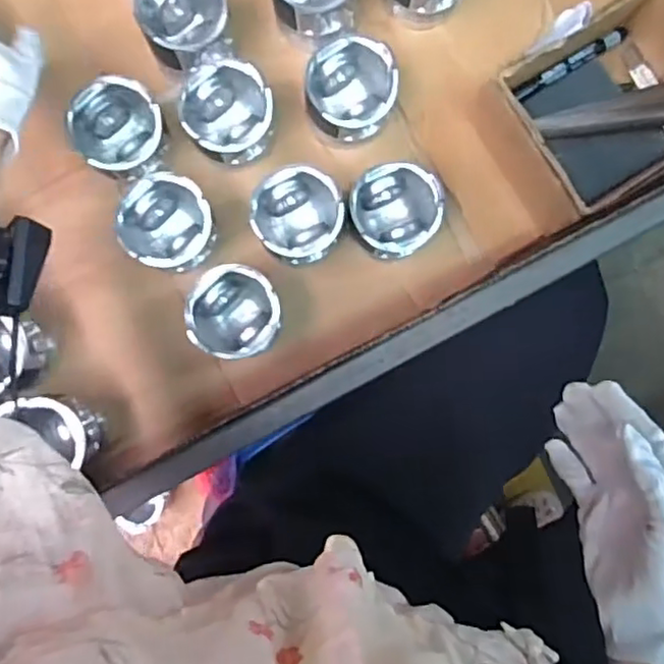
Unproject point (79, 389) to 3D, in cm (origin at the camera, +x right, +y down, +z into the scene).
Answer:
(-24.8, 5.7, 64.5)

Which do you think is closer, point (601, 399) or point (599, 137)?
point (601, 399)

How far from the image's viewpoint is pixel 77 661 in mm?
193

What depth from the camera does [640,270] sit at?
1.10 metres

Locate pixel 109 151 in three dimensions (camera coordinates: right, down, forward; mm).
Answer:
(-213, -173, 629)

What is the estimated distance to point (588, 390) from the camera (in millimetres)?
444

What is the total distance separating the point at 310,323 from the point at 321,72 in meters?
0.24

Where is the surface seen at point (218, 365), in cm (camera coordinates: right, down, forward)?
(-11.5, 3.3, 66.3)

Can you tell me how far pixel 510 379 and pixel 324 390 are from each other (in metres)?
0.23

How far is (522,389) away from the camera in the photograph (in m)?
0.64

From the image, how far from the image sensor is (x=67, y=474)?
29.4cm

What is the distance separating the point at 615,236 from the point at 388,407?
0.23 m

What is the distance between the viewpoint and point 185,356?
0.67 m

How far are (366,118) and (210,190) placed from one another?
0.17m

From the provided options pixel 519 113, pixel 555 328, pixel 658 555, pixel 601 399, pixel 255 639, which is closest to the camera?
pixel 255 639

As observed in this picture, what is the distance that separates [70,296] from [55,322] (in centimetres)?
2.9

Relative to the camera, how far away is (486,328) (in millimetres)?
593

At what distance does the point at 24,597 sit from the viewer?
227mm

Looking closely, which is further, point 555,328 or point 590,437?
point 555,328

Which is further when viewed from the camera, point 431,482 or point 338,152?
point 338,152

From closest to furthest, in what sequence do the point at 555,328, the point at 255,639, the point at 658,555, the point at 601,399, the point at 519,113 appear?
1. the point at 255,639
2. the point at 658,555
3. the point at 601,399
4. the point at 519,113
5. the point at 555,328

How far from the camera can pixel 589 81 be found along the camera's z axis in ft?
2.09

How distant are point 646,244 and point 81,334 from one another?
2.965ft
